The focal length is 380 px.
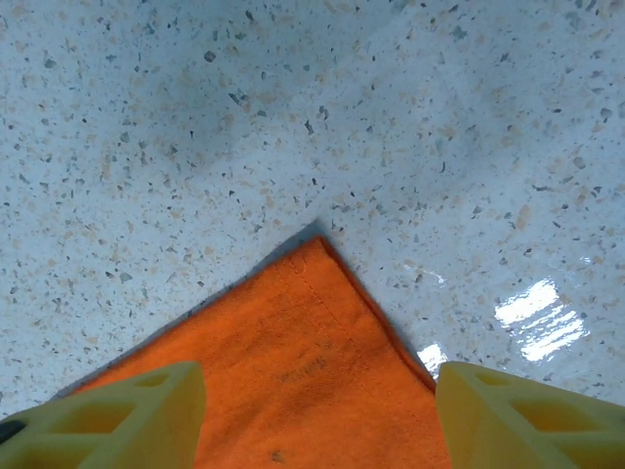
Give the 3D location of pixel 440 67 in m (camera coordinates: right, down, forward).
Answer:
(0.038, -0.052, 0.115)

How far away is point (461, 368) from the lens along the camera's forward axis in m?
0.08

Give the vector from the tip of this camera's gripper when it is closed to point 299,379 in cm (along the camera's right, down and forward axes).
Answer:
(-0.7, 2.2, 6.1)

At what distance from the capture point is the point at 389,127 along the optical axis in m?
0.12

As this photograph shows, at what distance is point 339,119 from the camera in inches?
4.87

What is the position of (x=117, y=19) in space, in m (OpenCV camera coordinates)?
(-0.065, -0.072, 0.125)

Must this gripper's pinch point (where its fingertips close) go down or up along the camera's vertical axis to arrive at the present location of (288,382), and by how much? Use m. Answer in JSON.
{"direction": "down", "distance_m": 0.024}

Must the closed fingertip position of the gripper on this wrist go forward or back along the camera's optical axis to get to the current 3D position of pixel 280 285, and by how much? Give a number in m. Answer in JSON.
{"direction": "forward", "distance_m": 0.048}

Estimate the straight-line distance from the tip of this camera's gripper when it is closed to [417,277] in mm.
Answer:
59

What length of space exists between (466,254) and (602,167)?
4.8 cm

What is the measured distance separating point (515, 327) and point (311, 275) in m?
0.07

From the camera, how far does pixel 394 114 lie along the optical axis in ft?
0.40

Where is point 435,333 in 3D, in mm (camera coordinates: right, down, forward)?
(45, 35, 140)

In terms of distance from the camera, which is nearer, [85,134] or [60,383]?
[85,134]

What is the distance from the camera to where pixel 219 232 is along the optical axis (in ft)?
0.46

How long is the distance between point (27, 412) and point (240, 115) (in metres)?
0.10

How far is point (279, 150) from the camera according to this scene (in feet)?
0.42

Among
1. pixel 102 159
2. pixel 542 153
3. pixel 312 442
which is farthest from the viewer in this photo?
pixel 312 442

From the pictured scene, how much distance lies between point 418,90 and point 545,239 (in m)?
0.06

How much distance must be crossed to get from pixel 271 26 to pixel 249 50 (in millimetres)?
10

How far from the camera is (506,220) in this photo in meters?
0.12

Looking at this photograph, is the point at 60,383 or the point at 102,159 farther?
the point at 60,383

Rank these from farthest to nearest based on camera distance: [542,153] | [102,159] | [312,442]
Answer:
1. [312,442]
2. [102,159]
3. [542,153]

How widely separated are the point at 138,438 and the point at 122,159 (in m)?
0.11

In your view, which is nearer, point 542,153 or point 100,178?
point 542,153

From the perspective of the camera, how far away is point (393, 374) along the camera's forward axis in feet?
0.48

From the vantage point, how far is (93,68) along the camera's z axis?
13.0 centimetres
